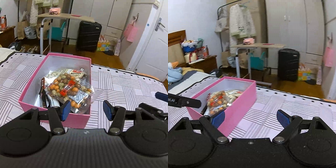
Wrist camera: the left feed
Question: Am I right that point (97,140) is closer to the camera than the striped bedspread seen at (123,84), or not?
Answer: yes

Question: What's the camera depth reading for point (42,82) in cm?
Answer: 32.0 centimetres

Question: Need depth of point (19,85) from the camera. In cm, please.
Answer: 36.2 centimetres

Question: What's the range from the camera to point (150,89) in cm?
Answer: 51.6 centimetres

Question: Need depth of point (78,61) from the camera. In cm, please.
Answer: 44.0 centimetres

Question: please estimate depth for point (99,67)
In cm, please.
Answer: 59.6 centimetres

